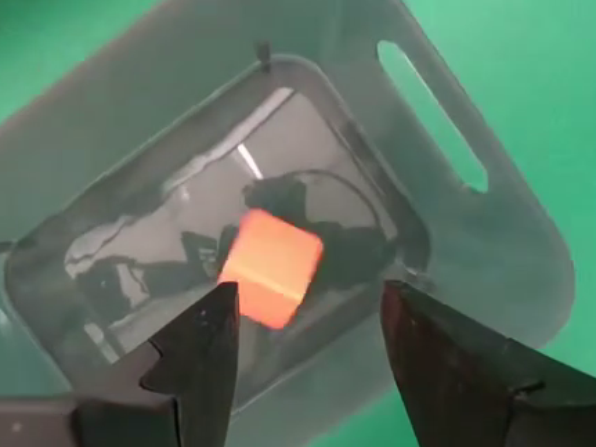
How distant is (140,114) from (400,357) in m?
0.167

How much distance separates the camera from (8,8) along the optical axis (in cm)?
19.7

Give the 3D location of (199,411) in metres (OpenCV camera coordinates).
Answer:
(-0.015, 0.029, 0.067)

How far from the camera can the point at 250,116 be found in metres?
0.209

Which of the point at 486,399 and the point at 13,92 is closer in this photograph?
the point at 486,399

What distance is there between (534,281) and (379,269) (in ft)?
0.251

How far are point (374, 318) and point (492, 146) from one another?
3.94 inches

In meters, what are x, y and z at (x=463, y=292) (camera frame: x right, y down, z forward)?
(0.080, 0.033, 0.223)

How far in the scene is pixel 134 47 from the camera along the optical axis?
0.667ft

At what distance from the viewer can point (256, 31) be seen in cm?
20.7

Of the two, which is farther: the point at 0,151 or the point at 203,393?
the point at 0,151

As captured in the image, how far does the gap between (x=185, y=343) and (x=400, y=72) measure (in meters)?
0.182

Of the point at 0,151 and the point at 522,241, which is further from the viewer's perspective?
the point at 522,241

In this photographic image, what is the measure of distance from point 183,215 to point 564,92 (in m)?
0.189

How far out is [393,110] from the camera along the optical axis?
0.704 feet

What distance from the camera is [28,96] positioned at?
201 millimetres

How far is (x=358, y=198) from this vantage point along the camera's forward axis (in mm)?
215

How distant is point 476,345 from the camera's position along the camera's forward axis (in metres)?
0.072

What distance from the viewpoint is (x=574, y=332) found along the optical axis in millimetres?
228

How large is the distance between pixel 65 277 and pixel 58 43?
4.33 inches

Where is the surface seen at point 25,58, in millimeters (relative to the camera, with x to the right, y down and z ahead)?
(-127, -77, 200)
